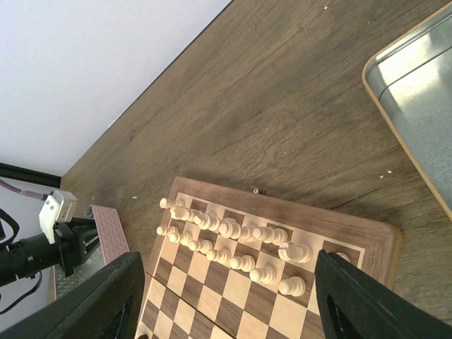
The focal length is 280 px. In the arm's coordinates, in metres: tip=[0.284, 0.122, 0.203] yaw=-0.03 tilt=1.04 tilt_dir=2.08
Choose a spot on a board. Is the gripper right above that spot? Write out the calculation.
Board: at (248, 308)
Where the gripper would land: (381, 278)
Error right in the picture ~ -0.118 m
Error up in the picture ~ -0.028 m
Picture right, in the arm's axes = (cos(yaw), sin(yaw)) = (cos(-0.03), sin(-0.03)) = (1.000, -0.030)
Picture up, in the arm's axes = (-sin(yaw), cos(yaw)) = (0.030, 1.000)
Move = error right * picture right + error up * picture up = -0.118 * (1.000, -0.030) + (-0.028) * (0.030, 1.000) = (-0.119, -0.024) m
Goal = tip + move = (0.284, 0.122) + (-0.119, -0.024) = (0.165, 0.098) m
Distance to move = sqrt((-0.119)**2 + (-0.024)**2) = 0.121 m
Lined up (within 0.02 m)? 0.121 >= 0.02, so no
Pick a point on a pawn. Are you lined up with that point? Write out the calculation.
Pawn: at (292, 286)
Where the gripper would land: (381, 278)
Error right in the picture ~ -0.059 m
Error up in the picture ~ -0.006 m
Picture right, in the arm's axes = (cos(yaw), sin(yaw)) = (cos(-0.03), sin(-0.03)) = (1.000, -0.030)
Picture up, in the arm's axes = (-sin(yaw), cos(yaw)) = (0.030, 1.000)
Move = error right * picture right + error up * picture up = -0.059 * (1.000, -0.030) + (-0.006) * (0.030, 1.000) = (-0.059, -0.004) m
Goal = tip + move = (0.284, 0.122) + (-0.059, -0.004) = (0.225, 0.118) m
Distance to move = sqrt((-0.059)**2 + (-0.004)**2) = 0.059 m
Lined up (within 0.02 m)? 0.059 >= 0.02, so no
